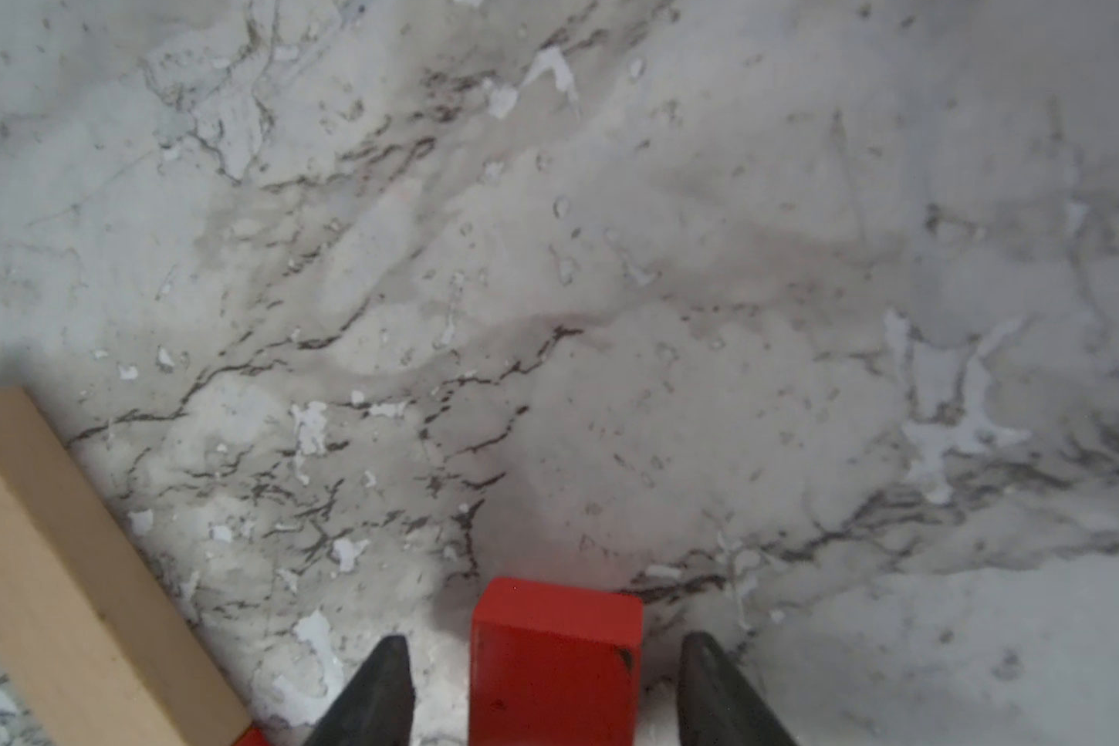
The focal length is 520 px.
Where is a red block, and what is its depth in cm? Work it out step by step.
Pixel: (555, 639)
Endpoints: (470, 708), (635, 714)
Span in the image = sqrt((635 - 470)**2 + (714 - 708)**2) = 165 px
True span ~ 2.8 cm
Depth = focal length * true span / span in the image = 520 * 2.8 / 165 = 8.8 cm
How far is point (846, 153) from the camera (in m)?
0.09
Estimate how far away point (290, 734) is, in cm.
11.5
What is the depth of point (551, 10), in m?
0.09
